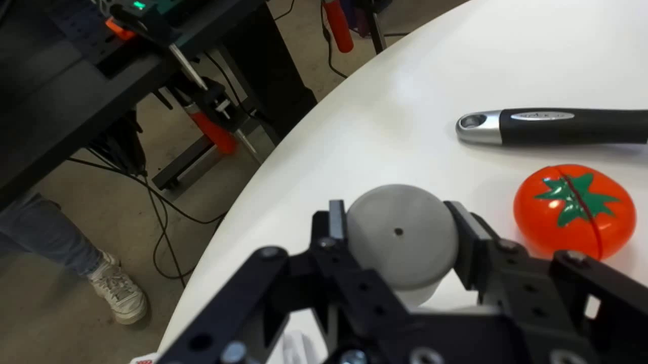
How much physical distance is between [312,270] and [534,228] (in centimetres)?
15.2

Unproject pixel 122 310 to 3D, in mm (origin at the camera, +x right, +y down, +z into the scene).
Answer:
(-607, 388, 1123)

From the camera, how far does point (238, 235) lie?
316mm

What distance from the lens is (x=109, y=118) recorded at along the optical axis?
292 millimetres

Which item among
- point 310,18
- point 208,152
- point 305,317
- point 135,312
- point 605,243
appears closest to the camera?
point 605,243

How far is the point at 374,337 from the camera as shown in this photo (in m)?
0.080

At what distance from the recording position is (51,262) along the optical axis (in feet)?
4.684

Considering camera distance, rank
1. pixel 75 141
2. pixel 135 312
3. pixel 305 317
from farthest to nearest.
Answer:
pixel 135 312, pixel 75 141, pixel 305 317

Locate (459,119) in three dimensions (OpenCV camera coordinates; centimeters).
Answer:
(10.7, -4.9, 29.2)

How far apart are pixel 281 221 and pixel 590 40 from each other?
0.300 meters

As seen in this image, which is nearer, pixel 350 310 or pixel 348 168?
pixel 350 310

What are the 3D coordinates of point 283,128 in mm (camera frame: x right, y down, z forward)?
(-58, -78, 538)

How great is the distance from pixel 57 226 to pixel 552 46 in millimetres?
1237

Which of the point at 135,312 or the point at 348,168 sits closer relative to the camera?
the point at 348,168

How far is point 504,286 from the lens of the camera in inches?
3.90

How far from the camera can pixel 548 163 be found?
0.264m

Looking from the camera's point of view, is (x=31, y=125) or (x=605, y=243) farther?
(x=31, y=125)

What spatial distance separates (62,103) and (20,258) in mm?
1619

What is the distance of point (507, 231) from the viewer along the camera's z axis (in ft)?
0.811

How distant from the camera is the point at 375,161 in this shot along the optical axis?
0.313 metres

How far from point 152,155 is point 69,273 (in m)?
0.543

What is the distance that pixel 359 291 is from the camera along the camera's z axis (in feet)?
0.312

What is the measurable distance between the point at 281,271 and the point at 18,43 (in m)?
0.483
